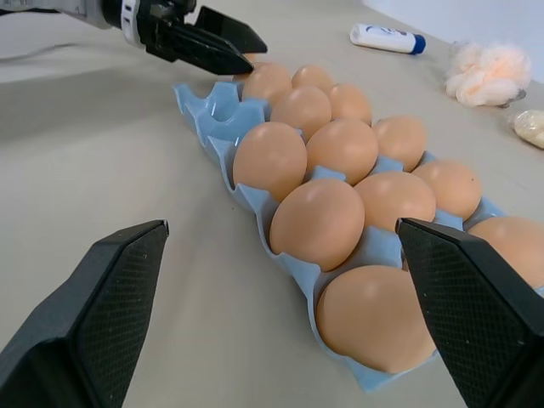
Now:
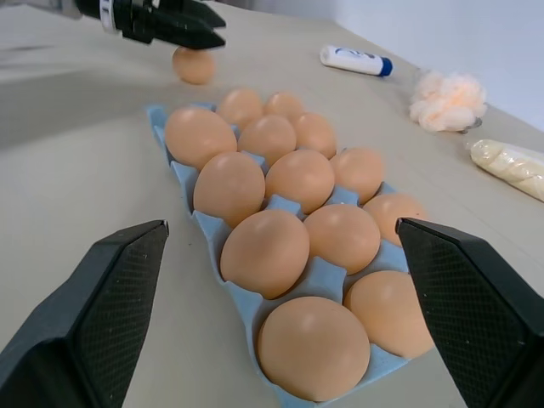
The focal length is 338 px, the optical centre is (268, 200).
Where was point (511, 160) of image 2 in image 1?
out of view
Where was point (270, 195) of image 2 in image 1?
[313, 167]
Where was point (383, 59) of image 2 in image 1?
[416, 35]
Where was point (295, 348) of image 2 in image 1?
[359, 320]
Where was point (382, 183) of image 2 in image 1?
[425, 152]
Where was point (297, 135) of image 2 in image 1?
[331, 106]
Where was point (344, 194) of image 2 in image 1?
[388, 163]
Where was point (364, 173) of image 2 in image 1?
[409, 143]
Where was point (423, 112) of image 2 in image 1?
[461, 86]
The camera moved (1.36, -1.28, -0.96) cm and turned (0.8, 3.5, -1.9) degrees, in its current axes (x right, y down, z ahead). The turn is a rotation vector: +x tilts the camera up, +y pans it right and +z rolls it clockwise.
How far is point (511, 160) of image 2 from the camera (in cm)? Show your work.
In image 1: out of view, so can't triangulate
Depth by eye ≈ 36.4 cm
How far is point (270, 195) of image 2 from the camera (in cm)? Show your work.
In image 1: (313, 167)
Lens distortion: small
Without the rotation = (313, 167) rotated by (-0.8, -3.5, 1.9) degrees = (293, 173)
Disparity in x = 293 − 270 = 23 px
Pixels from centre = 293 − 268 = 25 px
Depth = (focal length × move right − pixels from centre × move ahead) ÷ disparity = (338 × 1.36 − 25 × (-0.96)) ÷ 23 = (459.68 − (-24)) ÷ 23 = 483.68 ÷ 23 = 21.0 cm
